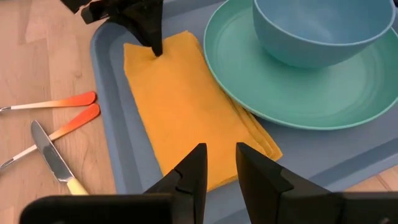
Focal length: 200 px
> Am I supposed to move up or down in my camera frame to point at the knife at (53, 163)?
Down, toward the knife at (53, 163).
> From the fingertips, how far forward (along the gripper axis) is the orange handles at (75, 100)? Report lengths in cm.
Around 16.8 centimetres forward.
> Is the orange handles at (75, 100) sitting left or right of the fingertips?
Looks like left.
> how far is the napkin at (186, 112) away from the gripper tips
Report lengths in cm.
Close to 14.2 centimetres.
